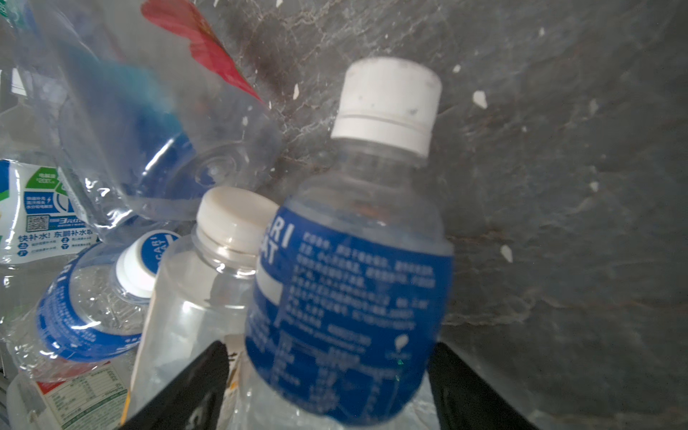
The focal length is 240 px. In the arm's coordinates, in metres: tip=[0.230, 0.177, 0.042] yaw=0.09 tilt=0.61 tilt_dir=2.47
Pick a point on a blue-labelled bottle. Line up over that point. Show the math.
Blue-labelled bottle: pixel (354, 266)
Where the gripper would land: (354, 316)
Gap right in the picture ≈ 0.023 m
Gap up in the picture ≈ 0.042 m
Picture right, in the arm's axes = (cos(yaw), sin(yaw)) = (cos(0.09), sin(0.09)) = (0.996, 0.090)
Picture up, in the arm's axes = (-sin(yaw), cos(yaw)) = (-0.090, 0.996)
Move = gap right × picture right + gap up × picture up = 0.023 × (0.996, 0.090) + 0.042 × (-0.090, 0.996) = (0.019, 0.044) m
Goal = tip + move = (0.230, 0.177) + (0.019, 0.044) = (0.249, 0.221) m
Distance to move = √(0.019² + 0.044²) = 0.048 m
Already lined up (within 0.02 m)? 0.048 ≥ 0.02, so no
